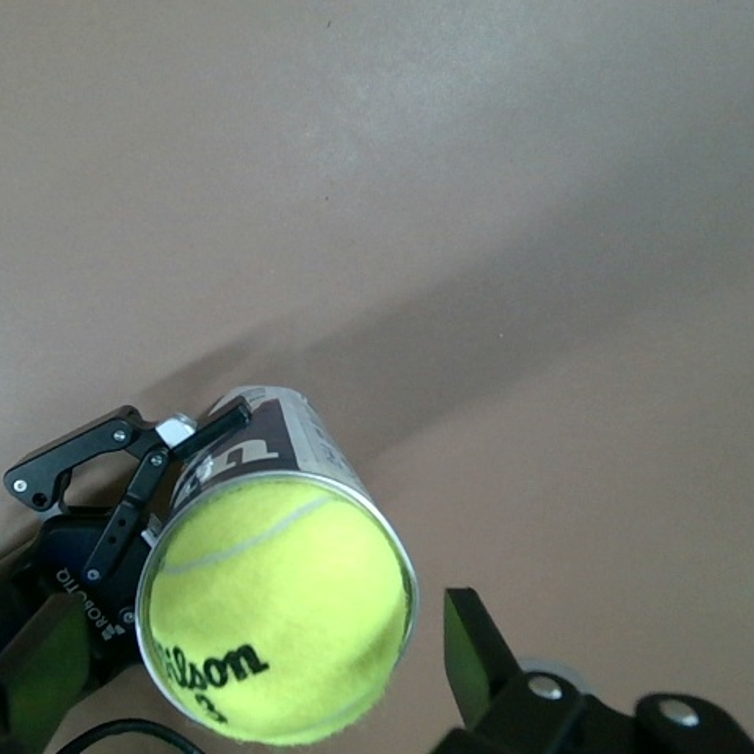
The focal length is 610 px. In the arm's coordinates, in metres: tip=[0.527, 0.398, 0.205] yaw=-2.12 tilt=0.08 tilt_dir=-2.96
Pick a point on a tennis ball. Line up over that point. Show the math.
Tennis ball: pixel (277, 597)
Spot straight below the gripper: (266, 600)
Error right in the image ≈ 0.003 m
Error up in the image ≈ 0.007 m
Image right, in the arm's axes = (cos(yaw), sin(yaw)) = (cos(-2.12), sin(-2.12)) = (-0.522, -0.853)
Image up, in the arm's axes = (-sin(yaw), cos(yaw)) = (0.853, -0.522)
Move = error right · image right + error up · image up = 0.003 · (-0.522, -0.853) + 0.007 · (0.853, -0.522) = (0.004, -0.006) m
New position = tip + move = (0.527, 0.398) + (0.004, -0.006) = (0.531, 0.392) m
Length of the move = √(0.004² + (-0.006)²) = 0.007 m
Lined up to begin with (within 0.02 m)? 0.007 < 0.02, so yes
